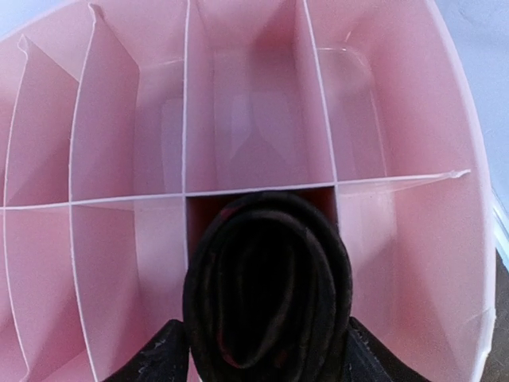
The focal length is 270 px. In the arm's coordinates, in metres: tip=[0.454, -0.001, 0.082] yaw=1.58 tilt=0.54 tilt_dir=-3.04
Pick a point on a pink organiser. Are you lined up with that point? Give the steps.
Pink organiser: at (149, 111)
Going straight down, the gripper lands at: (262, 334)
Offset right in the picture ≈ -0.080 m
Offset up in the picture ≈ 0.122 m
Picture right, in the arm's axes = (cos(yaw), sin(yaw)) = (cos(1.58), sin(1.58)) = (-0.009, 1.000)
Picture up, in the arm's axes = (-sin(yaw), cos(yaw)) = (-1.000, -0.009)
Move = offset right × picture right + offset up × picture up = -0.080 × (-0.009, 1.000) + 0.122 × (-1.000, -0.009) = (-0.121, -0.081) m
New position = tip + move = (0.454, -0.001) + (-0.121, -0.081) = (0.333, -0.082) m
Length of the move = √((-0.121)² + (-0.081)²) = 0.146 m
Lined up (within 0.02 m)? 0.146 ≥ 0.02, so no
